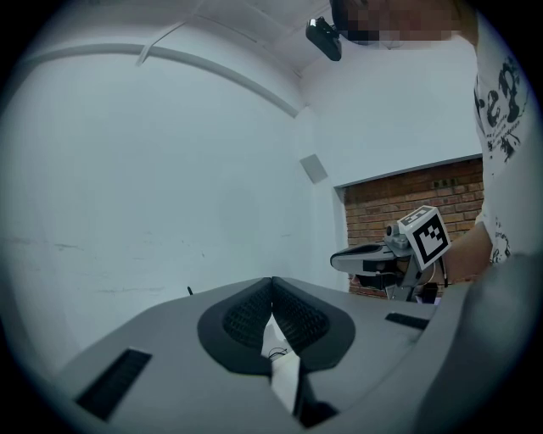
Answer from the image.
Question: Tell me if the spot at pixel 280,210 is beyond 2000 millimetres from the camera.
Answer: Nope

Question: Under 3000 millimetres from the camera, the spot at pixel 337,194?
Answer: Yep

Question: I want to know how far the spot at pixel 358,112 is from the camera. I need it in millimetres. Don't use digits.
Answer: Eight hundred four millimetres

